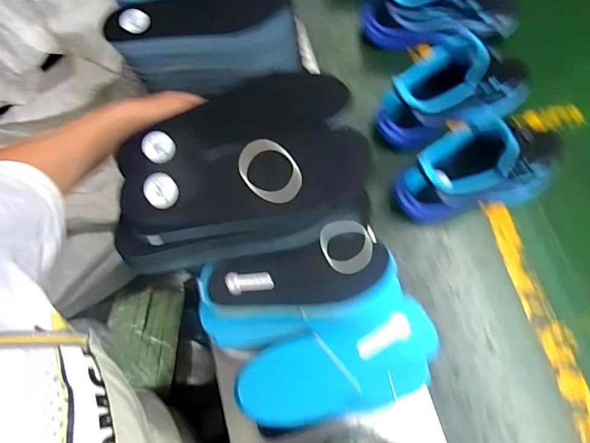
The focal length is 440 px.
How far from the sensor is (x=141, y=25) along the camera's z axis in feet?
1.616

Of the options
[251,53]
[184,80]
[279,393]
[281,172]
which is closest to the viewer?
[281,172]

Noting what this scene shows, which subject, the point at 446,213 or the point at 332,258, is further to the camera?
the point at 446,213

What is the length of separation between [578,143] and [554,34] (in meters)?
0.277

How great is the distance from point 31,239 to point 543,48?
0.873 meters

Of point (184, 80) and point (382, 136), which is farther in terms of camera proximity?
point (382, 136)

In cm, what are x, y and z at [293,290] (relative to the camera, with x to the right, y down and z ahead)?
(-0.1, 6.5, 41.8)

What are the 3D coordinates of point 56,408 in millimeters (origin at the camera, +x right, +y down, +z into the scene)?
(-131, 103, 244)

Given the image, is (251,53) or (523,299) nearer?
(251,53)

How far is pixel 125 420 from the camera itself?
26.8 cm

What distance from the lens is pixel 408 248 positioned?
59.7cm

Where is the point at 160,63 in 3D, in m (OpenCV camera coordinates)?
(-0.158, -0.187, 0.522)

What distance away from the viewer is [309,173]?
1.285ft

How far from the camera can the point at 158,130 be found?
425 millimetres

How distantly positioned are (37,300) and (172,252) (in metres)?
0.127

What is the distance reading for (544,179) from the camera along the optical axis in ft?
1.919

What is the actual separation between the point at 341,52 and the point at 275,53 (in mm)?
238

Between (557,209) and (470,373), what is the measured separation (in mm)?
262

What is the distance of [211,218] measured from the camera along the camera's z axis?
0.391m

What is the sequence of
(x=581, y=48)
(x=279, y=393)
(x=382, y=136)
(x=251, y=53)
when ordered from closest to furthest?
(x=279, y=393) → (x=251, y=53) → (x=382, y=136) → (x=581, y=48)

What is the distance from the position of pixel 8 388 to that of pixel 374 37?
2.120 ft

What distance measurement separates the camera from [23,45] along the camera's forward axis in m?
0.646

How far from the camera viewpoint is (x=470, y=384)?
0.537 meters
